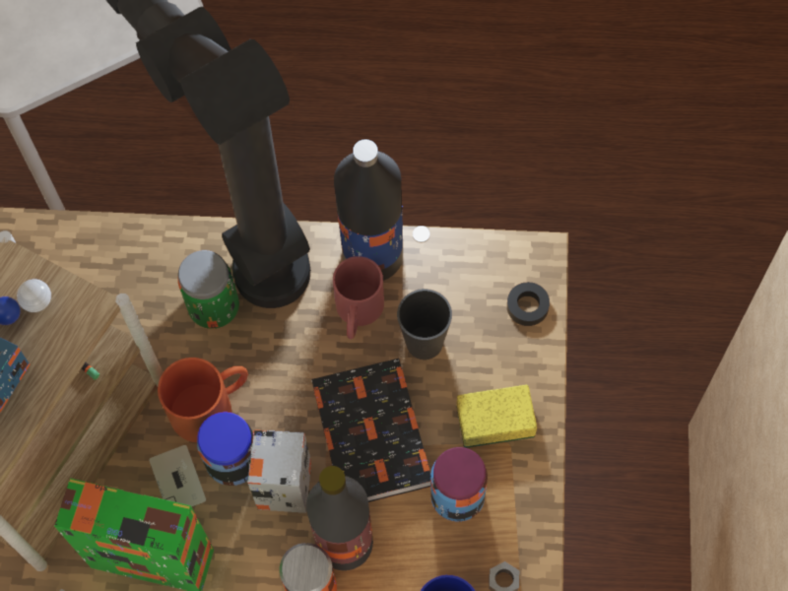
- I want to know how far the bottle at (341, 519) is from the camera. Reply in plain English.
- In this image, the depth of the bottle at (341, 519) is roughly 1.81 metres.
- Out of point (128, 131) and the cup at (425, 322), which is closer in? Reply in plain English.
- Comparing point (128, 131) and the cup at (425, 322), the smaller distance from the camera belongs to the cup at (425, 322).
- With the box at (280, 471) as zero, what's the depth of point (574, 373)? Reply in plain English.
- The depth of point (574, 373) exceeds that of the box at (280, 471) by 1.10 metres.
